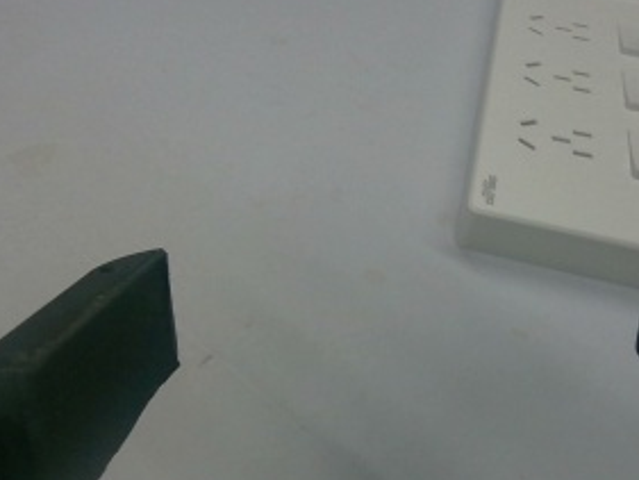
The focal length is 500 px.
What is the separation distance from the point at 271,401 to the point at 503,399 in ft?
0.259

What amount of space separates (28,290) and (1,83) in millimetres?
145

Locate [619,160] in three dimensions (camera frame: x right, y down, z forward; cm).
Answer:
(12.5, -3.3, 19.5)

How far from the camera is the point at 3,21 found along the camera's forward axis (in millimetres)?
315

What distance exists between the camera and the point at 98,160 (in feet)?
0.779

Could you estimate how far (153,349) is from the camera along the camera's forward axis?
0.087m

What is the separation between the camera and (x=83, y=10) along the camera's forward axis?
0.318 metres

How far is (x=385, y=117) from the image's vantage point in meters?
0.251

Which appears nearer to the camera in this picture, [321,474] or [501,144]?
[321,474]

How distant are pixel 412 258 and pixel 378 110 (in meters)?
0.093

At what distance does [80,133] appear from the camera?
250 millimetres

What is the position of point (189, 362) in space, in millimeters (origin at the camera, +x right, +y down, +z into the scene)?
(-44, 43, 176)

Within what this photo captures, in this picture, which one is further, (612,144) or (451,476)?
(612,144)

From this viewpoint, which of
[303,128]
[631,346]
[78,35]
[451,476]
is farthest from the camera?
[78,35]

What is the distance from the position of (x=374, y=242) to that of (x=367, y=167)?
43mm

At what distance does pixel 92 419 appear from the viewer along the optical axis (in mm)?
72

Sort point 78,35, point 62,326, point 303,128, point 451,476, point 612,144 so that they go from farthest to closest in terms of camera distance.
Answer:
point 78,35 → point 303,128 → point 612,144 → point 451,476 → point 62,326

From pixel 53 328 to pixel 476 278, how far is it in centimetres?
15.9

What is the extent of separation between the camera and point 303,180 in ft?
0.742

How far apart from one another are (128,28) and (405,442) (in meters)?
0.280

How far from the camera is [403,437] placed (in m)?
0.159

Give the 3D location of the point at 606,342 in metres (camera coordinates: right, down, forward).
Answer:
(0.107, 0.038, 0.175)

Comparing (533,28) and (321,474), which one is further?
(533,28)
